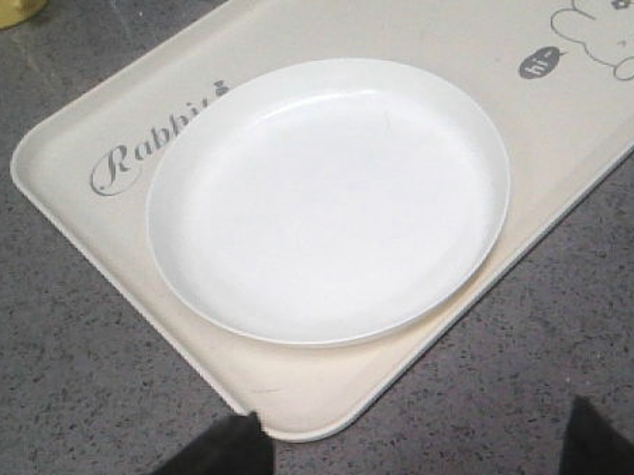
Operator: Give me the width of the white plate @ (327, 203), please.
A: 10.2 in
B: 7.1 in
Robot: B
